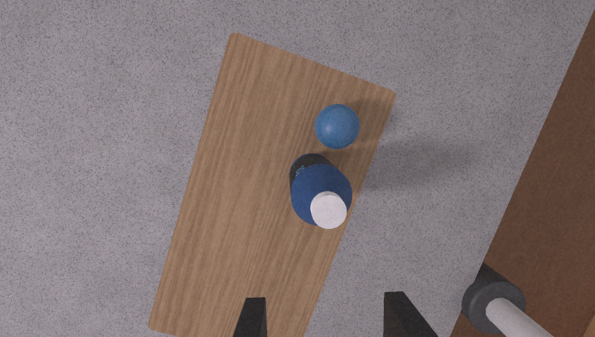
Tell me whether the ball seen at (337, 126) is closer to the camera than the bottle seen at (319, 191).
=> Nope
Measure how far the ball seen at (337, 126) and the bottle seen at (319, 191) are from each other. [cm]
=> 10.3 centimeters
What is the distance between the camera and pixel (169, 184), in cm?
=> 37.9 centimeters
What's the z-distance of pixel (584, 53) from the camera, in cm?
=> 110.0 centimeters
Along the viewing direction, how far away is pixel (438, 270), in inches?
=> 16.6 inches
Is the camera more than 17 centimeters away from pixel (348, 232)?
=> Yep
